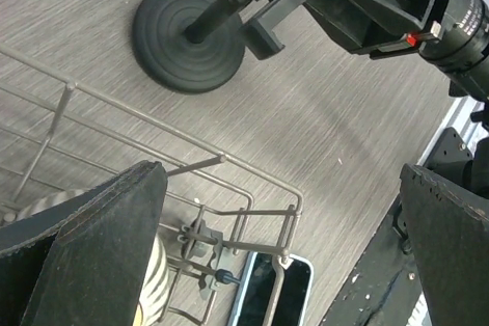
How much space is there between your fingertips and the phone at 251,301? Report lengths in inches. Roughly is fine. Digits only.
11
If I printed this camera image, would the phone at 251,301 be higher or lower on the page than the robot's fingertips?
lower
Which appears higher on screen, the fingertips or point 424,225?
the fingertips
